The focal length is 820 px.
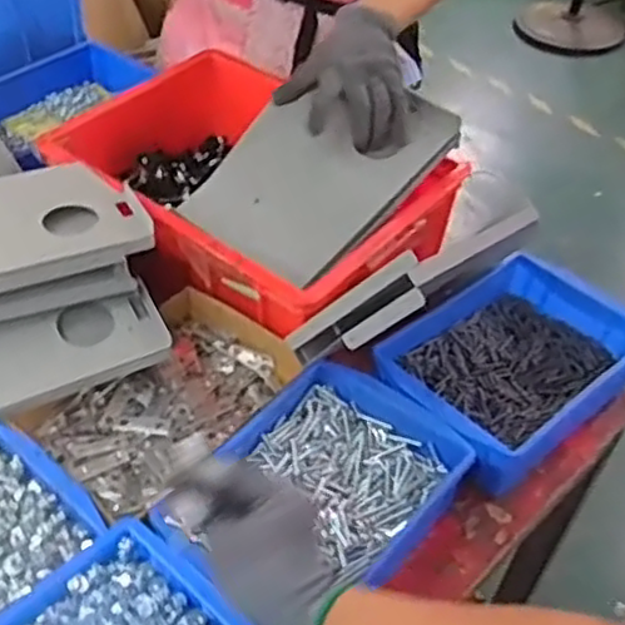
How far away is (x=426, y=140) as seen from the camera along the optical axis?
897mm

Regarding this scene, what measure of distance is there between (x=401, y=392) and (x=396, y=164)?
0.26m

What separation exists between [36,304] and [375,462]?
0.35 metres

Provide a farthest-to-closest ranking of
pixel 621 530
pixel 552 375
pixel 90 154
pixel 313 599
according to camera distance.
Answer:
1. pixel 621 530
2. pixel 90 154
3. pixel 552 375
4. pixel 313 599

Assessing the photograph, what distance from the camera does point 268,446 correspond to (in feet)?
2.48

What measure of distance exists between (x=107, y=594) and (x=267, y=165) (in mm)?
459

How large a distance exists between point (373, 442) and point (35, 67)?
0.83 metres

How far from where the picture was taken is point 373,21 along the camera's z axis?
90.8 cm

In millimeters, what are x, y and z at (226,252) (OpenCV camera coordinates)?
(-85, -59, 802)

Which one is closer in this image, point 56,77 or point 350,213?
point 350,213

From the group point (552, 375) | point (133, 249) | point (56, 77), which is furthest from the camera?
point (56, 77)

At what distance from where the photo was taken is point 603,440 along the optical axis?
852 mm

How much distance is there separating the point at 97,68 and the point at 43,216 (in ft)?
1.74

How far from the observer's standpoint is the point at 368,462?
0.76 meters

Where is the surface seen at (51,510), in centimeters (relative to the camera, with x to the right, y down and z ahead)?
(-21.7, 16.5, 66.0)

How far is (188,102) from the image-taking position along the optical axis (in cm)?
111.6

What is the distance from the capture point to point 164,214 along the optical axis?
0.83 meters

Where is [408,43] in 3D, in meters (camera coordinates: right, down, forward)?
(0.136, -0.385, 1.210)

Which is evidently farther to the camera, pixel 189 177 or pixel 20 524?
pixel 189 177

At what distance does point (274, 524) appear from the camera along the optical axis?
536 mm

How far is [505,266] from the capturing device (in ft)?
3.12

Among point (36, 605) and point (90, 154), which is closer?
point (36, 605)

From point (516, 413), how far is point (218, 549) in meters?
0.41
